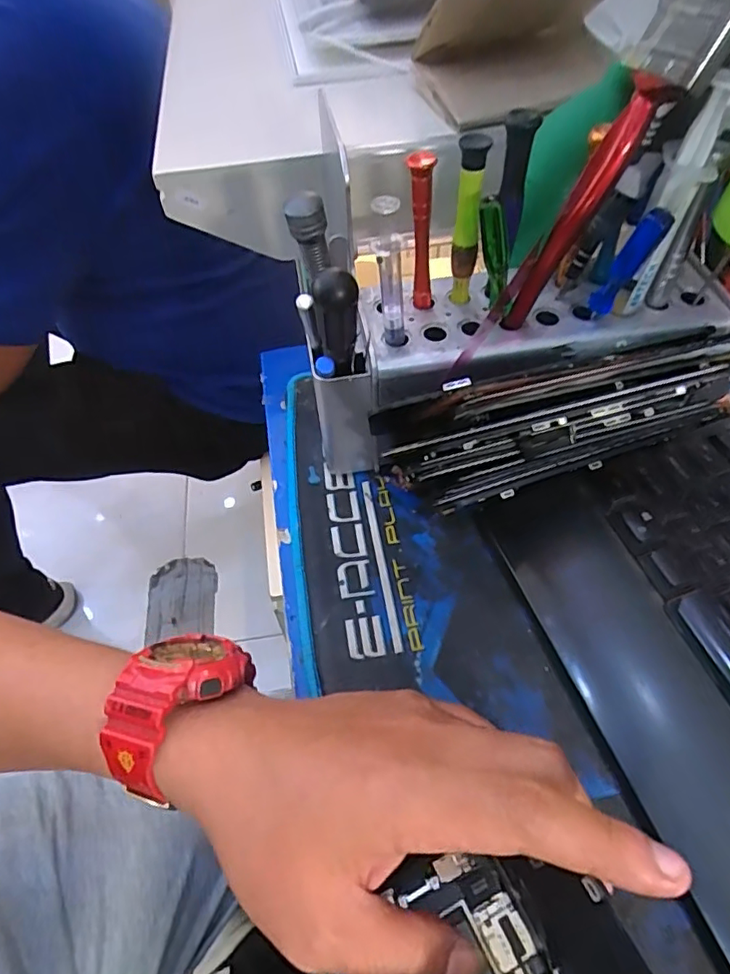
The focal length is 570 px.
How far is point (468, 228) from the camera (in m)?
0.283
